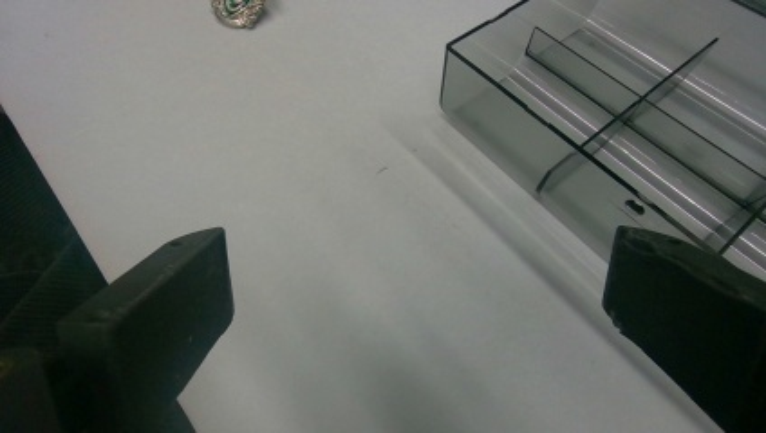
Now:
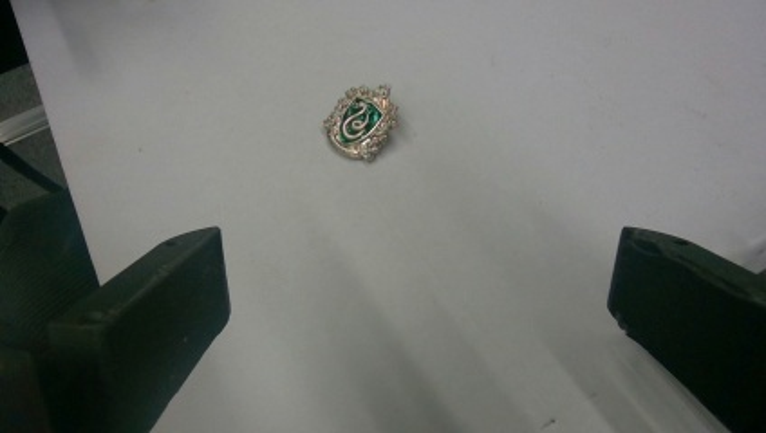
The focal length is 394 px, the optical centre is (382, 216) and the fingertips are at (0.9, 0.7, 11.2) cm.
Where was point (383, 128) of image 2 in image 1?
[258, 1]
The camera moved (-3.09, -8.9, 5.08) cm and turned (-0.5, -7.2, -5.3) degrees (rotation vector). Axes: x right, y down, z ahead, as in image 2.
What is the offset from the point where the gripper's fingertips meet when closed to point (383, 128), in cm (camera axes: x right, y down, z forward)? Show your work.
Same point in image 1: (258, 1)
Lens distortion: small
Without the rotation = (258, 1) rotated by (0.5, 7.2, 5.3) degrees = (330, -6)
Shift in y = -6 - 128 = -134 px
Pixels from centre = -6 - 216 = -222 px
Depth = (focal length · move down - pixels from centre · move ahead) / shift = (394 · (-8.9) - (-222) · 5.08) / (-134) = (-3506.6 - (-1127.76)) / (-134) = -2378.84 / (-134) = 17.8 cm
Right of the camera = (x - centre x) · depth / focal length = (383 - 382) · 17.8 / 394 = 0.0 cm
Down from the camera = (y - centre y) · depth / focal length = (128 - 216) · 17.8 / 394 = -4.0 cm
From the fingertips = (right, down, depth) - fingertips = (0.0, -4.0, 17.8) - (0.9, 0.7, 11.2) = (-0.9, -4.7, 6.6) cm
Would closing now pinch that exact spot? no
